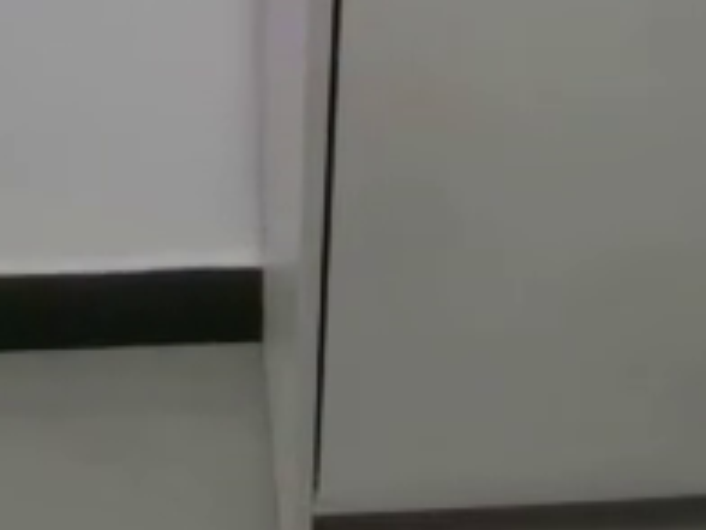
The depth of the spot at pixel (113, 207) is 74cm.
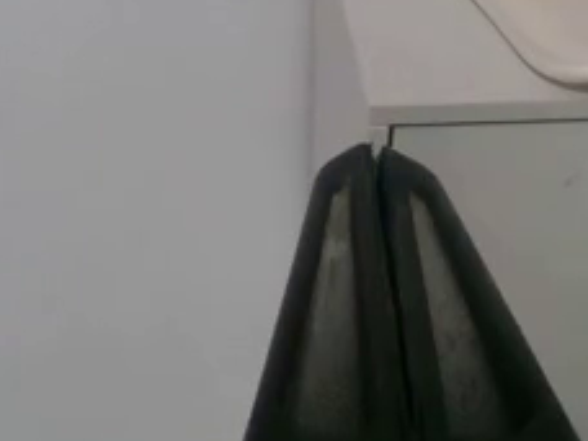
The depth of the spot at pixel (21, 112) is 61cm.
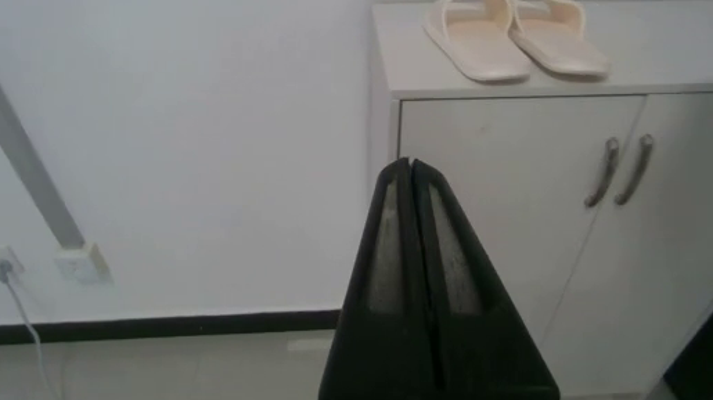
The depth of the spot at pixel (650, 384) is 76cm.
